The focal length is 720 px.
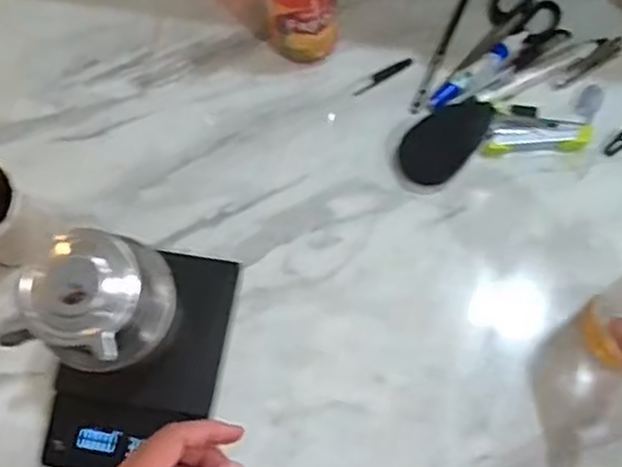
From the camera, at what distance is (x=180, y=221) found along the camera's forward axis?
2.099 ft

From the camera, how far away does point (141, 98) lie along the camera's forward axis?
68.0 cm

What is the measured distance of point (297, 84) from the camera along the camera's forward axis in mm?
672

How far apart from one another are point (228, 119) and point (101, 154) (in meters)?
0.12

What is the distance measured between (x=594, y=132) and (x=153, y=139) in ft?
1.31

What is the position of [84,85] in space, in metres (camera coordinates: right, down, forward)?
(-0.212, -0.139, 0.679)

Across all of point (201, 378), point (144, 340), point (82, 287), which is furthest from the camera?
point (201, 378)

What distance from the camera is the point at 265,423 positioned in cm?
58.6

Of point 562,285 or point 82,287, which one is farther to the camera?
point 562,285

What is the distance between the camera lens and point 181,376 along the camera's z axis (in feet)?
1.92

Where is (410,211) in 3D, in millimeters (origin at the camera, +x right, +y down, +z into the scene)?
(88, -19, 633)

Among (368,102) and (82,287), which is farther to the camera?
(368,102)

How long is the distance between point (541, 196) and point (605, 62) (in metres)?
0.15

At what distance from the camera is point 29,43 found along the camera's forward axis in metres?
0.68

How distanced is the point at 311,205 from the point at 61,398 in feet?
0.85

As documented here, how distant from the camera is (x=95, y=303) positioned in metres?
0.44

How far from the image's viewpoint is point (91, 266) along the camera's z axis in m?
0.45

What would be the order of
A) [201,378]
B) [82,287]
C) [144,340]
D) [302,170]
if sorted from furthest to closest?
[302,170] > [201,378] > [144,340] > [82,287]

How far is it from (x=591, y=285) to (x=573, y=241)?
4.0 cm

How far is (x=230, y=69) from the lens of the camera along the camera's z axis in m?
0.69

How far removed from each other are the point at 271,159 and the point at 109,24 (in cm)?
20.7

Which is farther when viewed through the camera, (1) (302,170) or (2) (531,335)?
(1) (302,170)

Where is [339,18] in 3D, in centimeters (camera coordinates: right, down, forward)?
(2.8, -20.4, 67.7)
